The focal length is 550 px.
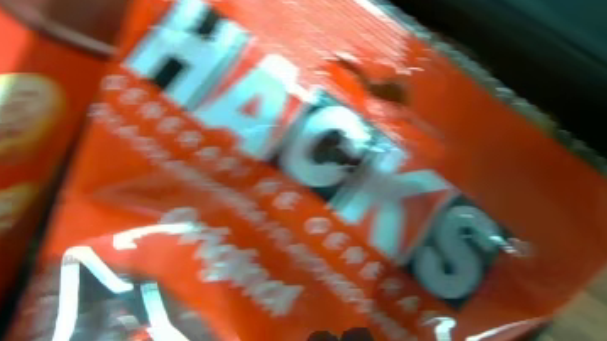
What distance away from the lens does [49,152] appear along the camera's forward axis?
0.431 feet

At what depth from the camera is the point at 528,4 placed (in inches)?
4.19

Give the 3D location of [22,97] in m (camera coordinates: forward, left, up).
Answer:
(0.114, 0.057, 0.015)

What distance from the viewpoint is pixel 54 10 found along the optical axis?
10.9 centimetres

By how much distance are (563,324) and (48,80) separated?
18.5 centimetres

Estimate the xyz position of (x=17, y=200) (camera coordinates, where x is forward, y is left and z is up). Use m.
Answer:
(0.131, 0.067, -0.007)

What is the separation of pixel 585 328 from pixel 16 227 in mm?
189

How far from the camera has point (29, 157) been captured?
12.6 centimetres

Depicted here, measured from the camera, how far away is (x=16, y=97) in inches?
4.46

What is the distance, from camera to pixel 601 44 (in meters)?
0.11

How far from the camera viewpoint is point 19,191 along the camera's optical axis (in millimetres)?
130

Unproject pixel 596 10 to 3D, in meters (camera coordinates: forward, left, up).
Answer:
(0.108, -0.059, 0.032)

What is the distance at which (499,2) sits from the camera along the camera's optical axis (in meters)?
0.11

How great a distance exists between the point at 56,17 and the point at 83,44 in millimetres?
10

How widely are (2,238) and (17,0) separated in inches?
2.33

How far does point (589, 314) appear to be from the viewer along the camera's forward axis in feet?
0.64
